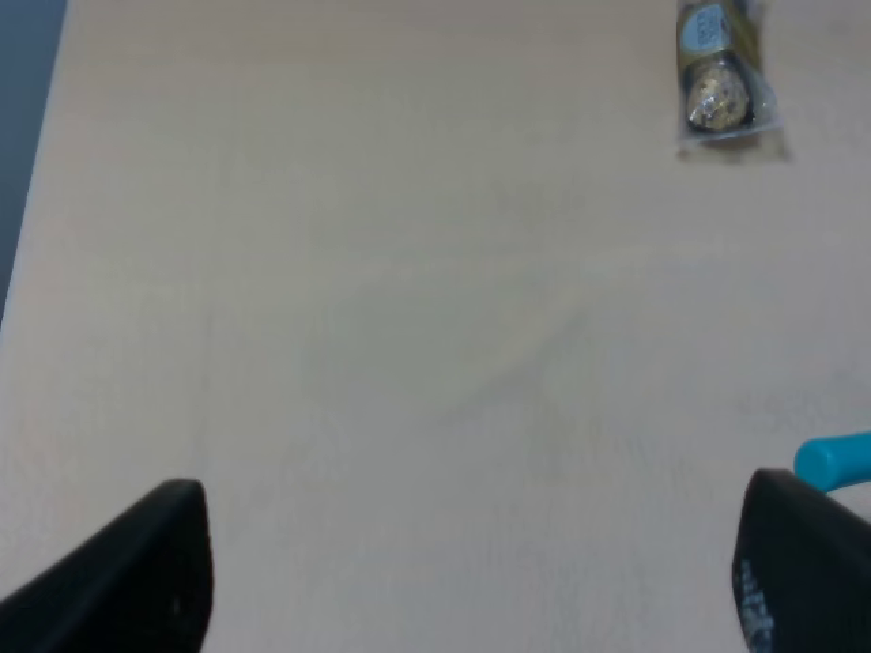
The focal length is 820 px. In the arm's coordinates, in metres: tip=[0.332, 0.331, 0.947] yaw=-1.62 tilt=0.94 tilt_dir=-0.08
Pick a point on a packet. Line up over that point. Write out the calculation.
Packet: at (727, 98)
Spot straight below the gripper: below the picture
Gap right in the picture ≈ 0.164 m
Gap up in the picture ≈ 0.305 m
Picture right, in the arm's axes = (cos(yaw), sin(yaw)) = (cos(-1.62), sin(-1.62)) = (-0.049, -0.999)
Picture up, in the arm's axes = (-sin(yaw), cos(yaw)) = (0.999, -0.049)
Move = gap right × picture right + gap up × picture up = 0.164 × (-0.049, -0.999) + 0.305 × (0.999, -0.049) = (0.297, -0.179) m
New position = tip + move = (0.332, 0.331) + (0.297, -0.179) = (0.629, 0.152) m
Length of the move = √(0.297² + (-0.179)²) = 0.347 m
Lined up already (within 0.02 m)? 0.347 ≥ 0.02, so no
